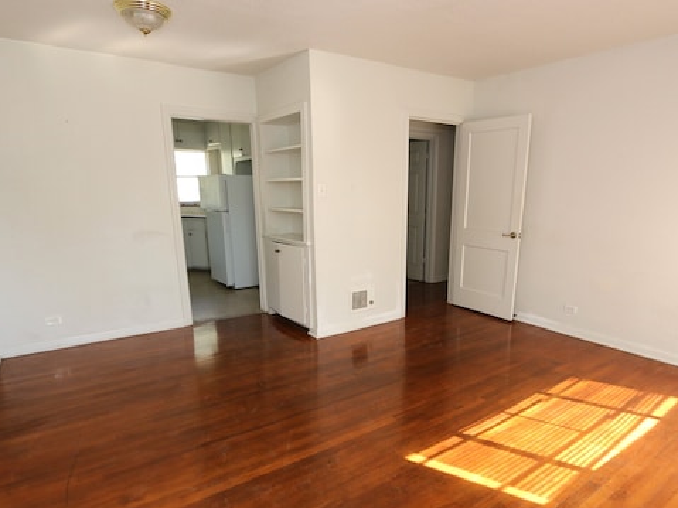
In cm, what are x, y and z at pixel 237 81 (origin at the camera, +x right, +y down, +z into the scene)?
(-98, -169, 420)

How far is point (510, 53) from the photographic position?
3.45 meters

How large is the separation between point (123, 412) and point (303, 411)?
1118mm

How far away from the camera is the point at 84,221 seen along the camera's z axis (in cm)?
366

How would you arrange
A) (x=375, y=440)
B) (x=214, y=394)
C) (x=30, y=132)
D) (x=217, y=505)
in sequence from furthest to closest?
(x=30, y=132) > (x=214, y=394) > (x=375, y=440) > (x=217, y=505)

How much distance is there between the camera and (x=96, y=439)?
7.74 feet

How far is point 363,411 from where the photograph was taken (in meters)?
2.55

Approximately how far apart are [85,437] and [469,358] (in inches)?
104

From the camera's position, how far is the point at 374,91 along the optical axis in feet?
12.4

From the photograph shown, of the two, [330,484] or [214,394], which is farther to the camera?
[214,394]

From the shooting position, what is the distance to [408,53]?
347cm

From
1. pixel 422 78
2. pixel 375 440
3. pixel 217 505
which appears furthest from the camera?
pixel 422 78

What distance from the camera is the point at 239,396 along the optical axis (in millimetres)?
2771

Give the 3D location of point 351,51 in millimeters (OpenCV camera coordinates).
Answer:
(117, -1662, 3476)

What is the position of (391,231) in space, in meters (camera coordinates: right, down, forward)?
(0.54, -0.22, 4.14)

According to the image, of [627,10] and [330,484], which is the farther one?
[627,10]

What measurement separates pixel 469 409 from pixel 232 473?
4.70ft

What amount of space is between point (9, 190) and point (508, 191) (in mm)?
4265

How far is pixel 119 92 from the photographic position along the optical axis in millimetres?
3682

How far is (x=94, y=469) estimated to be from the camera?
6.90ft

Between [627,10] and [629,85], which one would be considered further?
[629,85]

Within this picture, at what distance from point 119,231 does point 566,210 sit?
4.04 meters

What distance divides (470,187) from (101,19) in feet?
11.2
